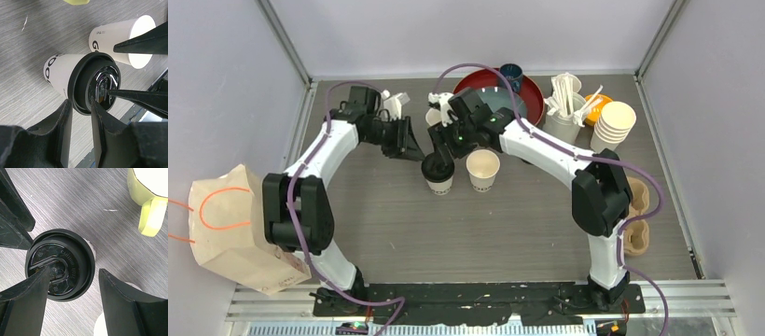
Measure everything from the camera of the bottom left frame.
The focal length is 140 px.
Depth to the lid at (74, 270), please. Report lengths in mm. 150 millimeters
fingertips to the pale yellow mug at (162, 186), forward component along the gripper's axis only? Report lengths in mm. 47 millimeters
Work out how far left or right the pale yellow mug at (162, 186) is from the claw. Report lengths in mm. 81 millimeters right
